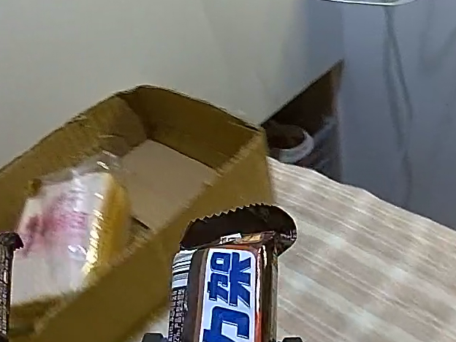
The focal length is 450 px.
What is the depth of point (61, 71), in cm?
39.1
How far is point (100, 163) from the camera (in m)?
0.31
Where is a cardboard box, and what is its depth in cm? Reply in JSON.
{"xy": [171, 191], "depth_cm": 36.0}
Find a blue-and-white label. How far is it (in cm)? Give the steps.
Position in the image: (228, 335)
Edges: (198, 338), (256, 340)
Span in the image = √((256 - 198)² + (340 - 338)²) = 58 px
True span ≈ 1.5 cm
Depth = focal length × true span / span in the image = 450 × 1.5 / 58 = 11.6 cm
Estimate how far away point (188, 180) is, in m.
0.36
